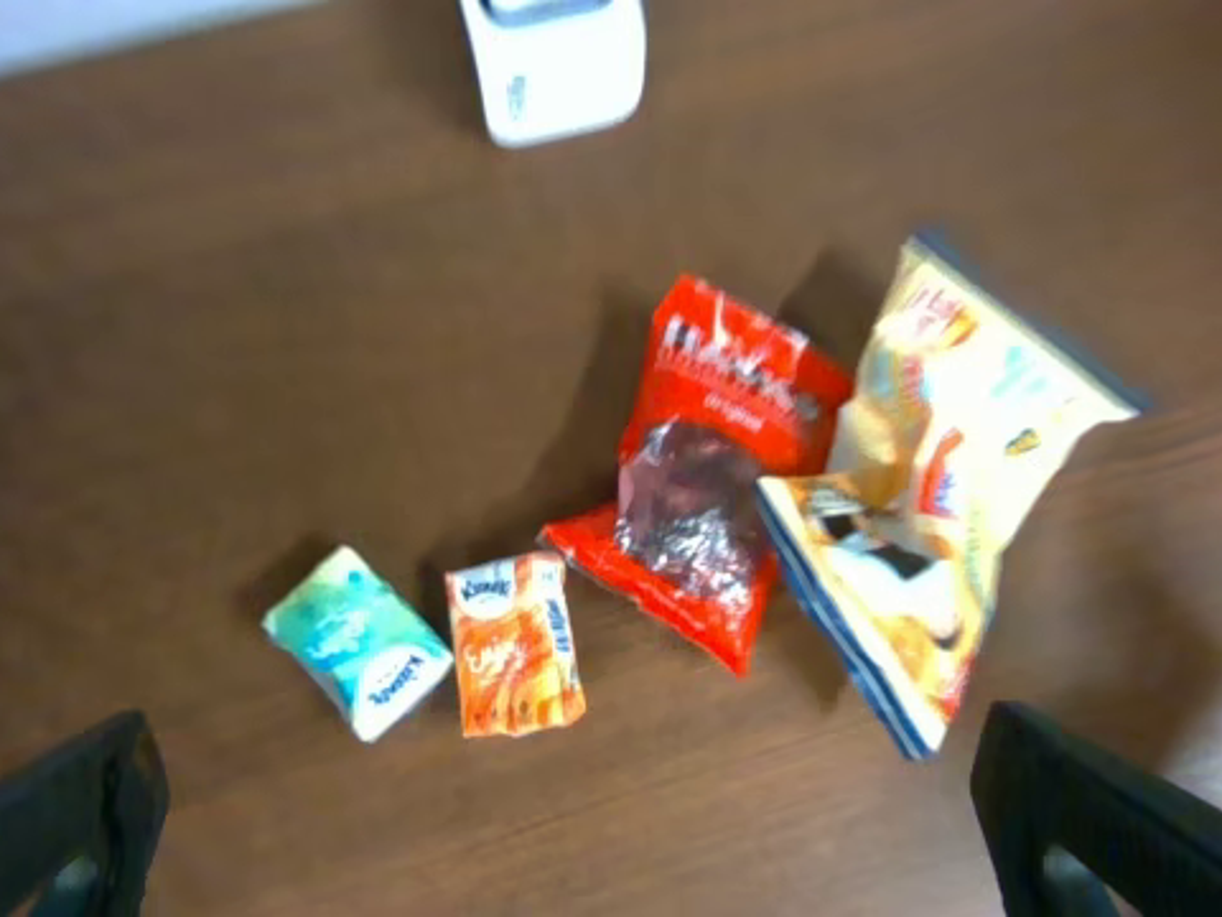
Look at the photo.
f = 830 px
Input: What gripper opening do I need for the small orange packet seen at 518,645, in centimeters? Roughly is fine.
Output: Approximately 5 cm.
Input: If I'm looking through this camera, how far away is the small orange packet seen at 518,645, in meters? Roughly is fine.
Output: Approximately 0.36 m.
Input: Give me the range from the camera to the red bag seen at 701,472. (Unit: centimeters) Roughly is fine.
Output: Approximately 38 cm.
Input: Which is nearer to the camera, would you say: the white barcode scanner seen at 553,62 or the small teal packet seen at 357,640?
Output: The small teal packet.
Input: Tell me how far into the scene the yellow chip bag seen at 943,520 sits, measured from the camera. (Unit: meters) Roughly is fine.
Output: Approximately 0.34 m.
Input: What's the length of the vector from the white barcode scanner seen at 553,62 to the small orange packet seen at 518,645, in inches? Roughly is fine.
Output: Approximately 11 in.
